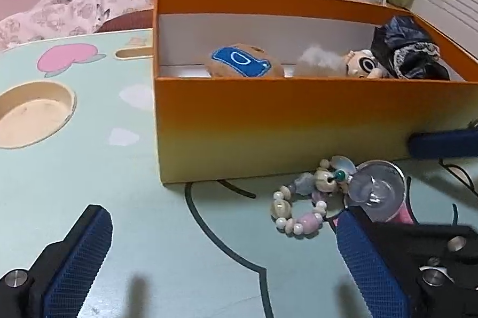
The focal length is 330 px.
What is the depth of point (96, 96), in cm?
23.6
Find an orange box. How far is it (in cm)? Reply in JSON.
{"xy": [216, 127], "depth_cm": 15.4}
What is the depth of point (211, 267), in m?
0.143
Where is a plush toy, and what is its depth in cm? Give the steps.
Pixel: (237, 60)
Opposite edges: (208, 60), (278, 61)
Apparent span = sqrt((278 - 208)^2 + (61 - 60)^2) = 70 px
Real span: about 5.1 cm
Distance from the camera = focal length * real span / apparent span = 330 * 5.1 / 70 = 24.0 cm
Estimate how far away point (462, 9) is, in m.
0.714
